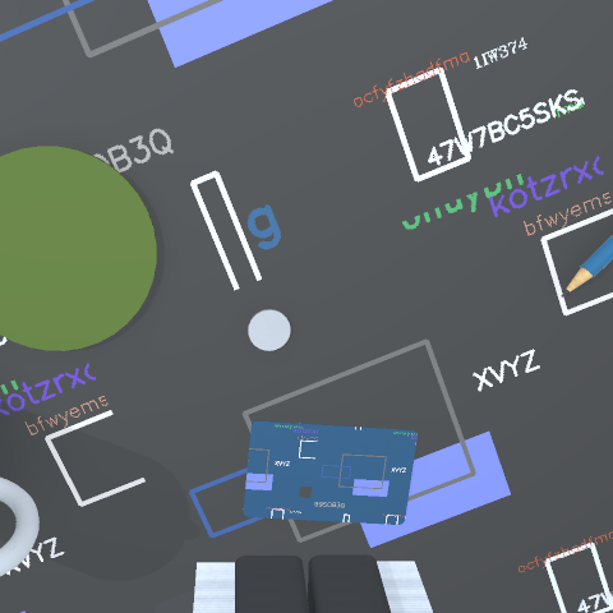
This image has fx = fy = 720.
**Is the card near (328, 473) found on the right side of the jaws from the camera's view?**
Yes

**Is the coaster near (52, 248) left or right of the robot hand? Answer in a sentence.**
With respect to the fingers, the coaster near (52, 248) is located on the left.

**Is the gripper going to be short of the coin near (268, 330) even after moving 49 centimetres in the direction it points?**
No

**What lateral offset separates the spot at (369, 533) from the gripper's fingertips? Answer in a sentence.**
The side-to-side move that centers the gripper on the spot at (369, 533) is 6.1 centimetres right.

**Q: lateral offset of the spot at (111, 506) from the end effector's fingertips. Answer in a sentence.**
For the fingers to line up with the spot at (111, 506), the hand should shift 7.5 centimetres left.

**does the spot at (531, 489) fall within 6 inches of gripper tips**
No

